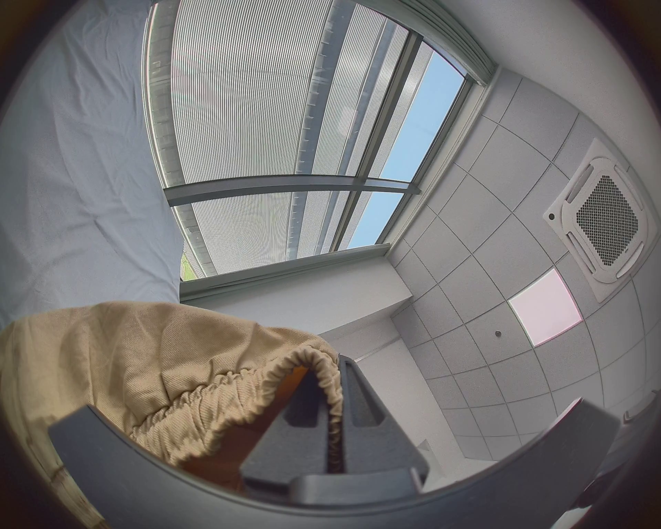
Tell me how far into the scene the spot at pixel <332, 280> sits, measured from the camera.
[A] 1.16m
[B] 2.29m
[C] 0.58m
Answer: [B] 2.29m
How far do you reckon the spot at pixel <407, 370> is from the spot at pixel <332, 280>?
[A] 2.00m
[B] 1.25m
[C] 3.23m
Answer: [A] 2.00m
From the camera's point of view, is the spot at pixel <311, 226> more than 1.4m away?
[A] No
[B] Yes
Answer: [B] Yes
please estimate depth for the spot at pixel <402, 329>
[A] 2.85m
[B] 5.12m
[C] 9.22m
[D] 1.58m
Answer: [A] 2.85m
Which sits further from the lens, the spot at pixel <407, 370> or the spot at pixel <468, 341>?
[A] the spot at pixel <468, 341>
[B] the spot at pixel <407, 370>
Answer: [B] the spot at pixel <407, 370>
